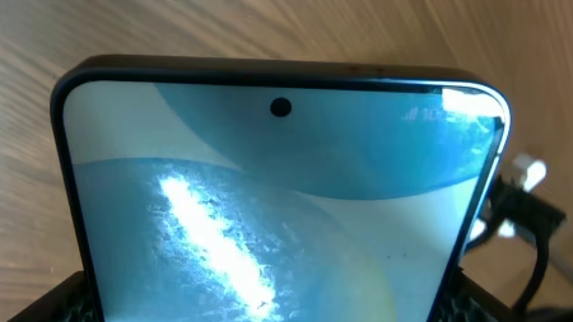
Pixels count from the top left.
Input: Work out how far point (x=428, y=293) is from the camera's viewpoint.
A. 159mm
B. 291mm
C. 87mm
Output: C
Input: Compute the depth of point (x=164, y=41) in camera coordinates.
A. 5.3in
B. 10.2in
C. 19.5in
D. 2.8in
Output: B
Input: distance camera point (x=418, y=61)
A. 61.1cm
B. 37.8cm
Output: B
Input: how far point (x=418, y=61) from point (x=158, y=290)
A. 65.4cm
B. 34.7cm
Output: B
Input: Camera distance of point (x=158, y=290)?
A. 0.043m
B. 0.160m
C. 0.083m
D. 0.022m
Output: C
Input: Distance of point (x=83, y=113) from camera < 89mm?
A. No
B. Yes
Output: B
